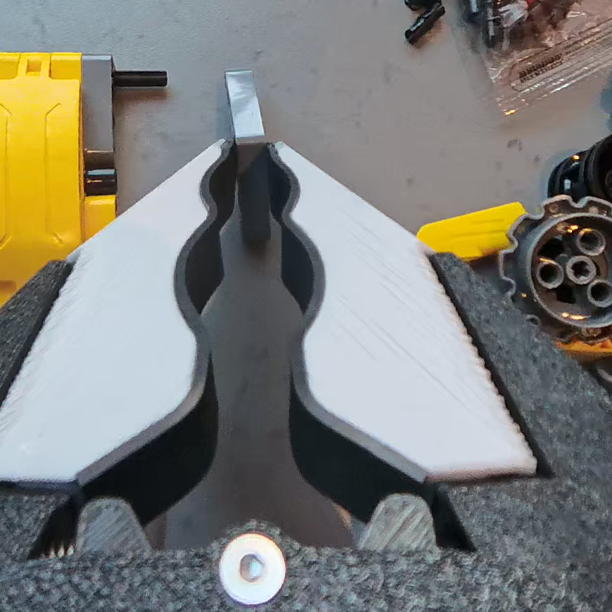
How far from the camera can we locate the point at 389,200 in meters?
0.171

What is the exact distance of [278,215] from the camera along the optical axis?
13.0cm

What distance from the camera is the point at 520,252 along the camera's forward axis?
161mm

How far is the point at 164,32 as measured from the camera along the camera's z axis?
16.0cm

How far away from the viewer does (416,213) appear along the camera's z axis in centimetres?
17.3

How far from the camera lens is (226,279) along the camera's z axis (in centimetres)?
15.7

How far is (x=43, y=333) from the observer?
8.0cm

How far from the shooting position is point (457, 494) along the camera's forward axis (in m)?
0.069

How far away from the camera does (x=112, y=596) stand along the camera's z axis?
0.054 m
